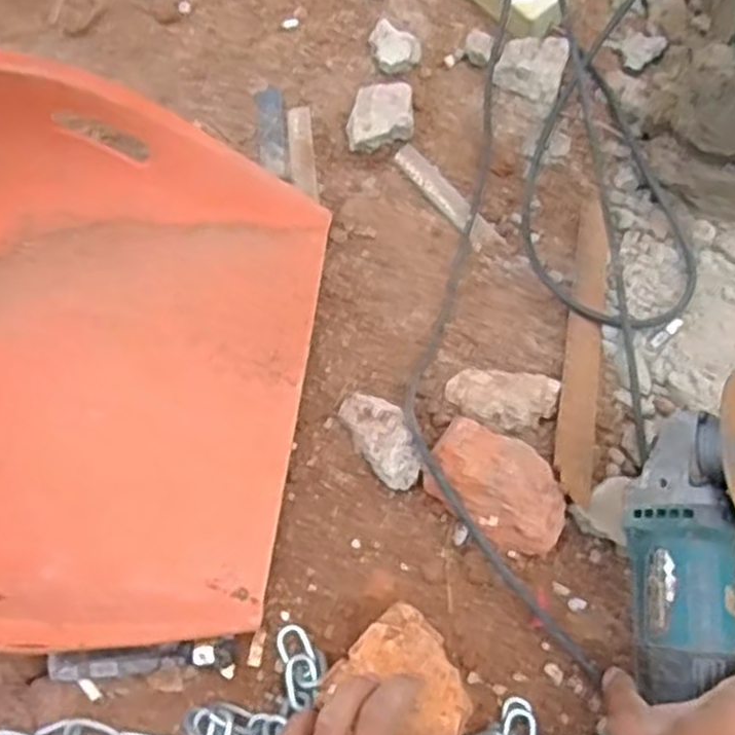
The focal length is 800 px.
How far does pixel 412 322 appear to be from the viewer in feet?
2.346

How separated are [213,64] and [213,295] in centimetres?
29.8

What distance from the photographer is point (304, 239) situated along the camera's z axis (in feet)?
2.349

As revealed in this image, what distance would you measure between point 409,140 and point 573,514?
396mm

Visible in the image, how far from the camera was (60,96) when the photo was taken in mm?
667

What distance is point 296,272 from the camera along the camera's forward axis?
27.70 inches

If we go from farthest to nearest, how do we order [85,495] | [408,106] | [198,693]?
[408,106] → [85,495] → [198,693]

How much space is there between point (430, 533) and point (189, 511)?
0.183m

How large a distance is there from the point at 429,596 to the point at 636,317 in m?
0.303

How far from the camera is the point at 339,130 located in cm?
79.3

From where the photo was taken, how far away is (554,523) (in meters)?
0.581

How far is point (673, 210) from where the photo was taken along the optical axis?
751mm

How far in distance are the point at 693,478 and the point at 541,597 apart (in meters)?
0.154

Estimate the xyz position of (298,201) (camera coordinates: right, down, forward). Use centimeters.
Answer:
(-6.4, -15.4, 74.9)

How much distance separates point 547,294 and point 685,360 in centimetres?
13.1

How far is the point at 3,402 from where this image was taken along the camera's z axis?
2.153ft

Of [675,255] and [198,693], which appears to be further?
[675,255]

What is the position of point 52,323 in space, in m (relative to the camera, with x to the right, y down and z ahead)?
(-0.270, -0.038, 0.689)

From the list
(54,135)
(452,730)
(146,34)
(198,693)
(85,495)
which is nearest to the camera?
(452,730)

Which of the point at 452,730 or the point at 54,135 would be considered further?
the point at 54,135

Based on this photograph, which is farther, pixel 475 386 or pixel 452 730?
pixel 475 386

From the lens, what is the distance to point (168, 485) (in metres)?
0.623

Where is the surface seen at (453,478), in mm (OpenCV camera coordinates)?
(63, 81, 583)
